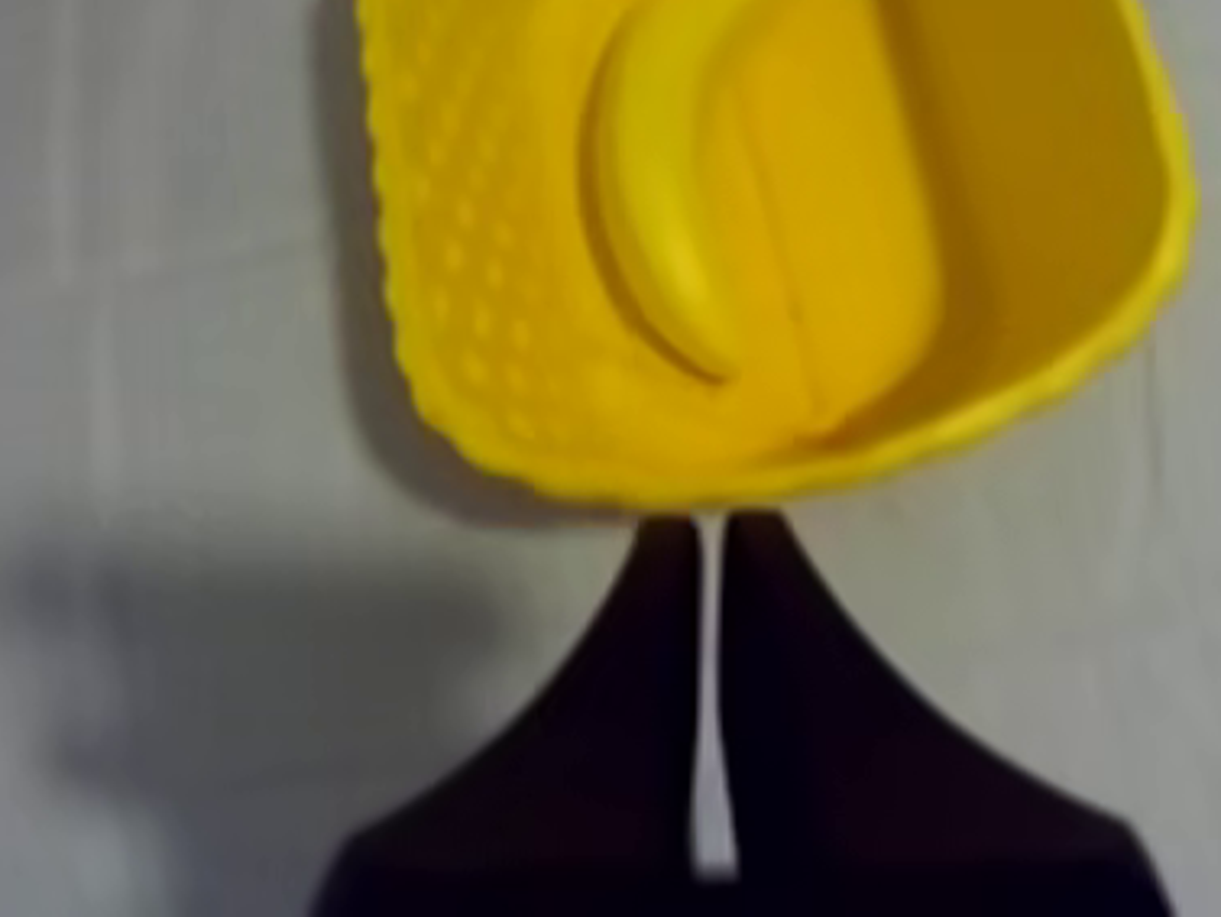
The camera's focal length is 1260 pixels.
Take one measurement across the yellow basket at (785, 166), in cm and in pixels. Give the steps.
True span ≈ 19.0 cm
Edges: (370, 128), (1150, 52)
Span in pixels = √((1150 − 370)² + (128 − 52)²) = 784 px
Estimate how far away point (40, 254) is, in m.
0.408
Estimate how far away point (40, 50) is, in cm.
42.7
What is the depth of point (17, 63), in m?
0.427
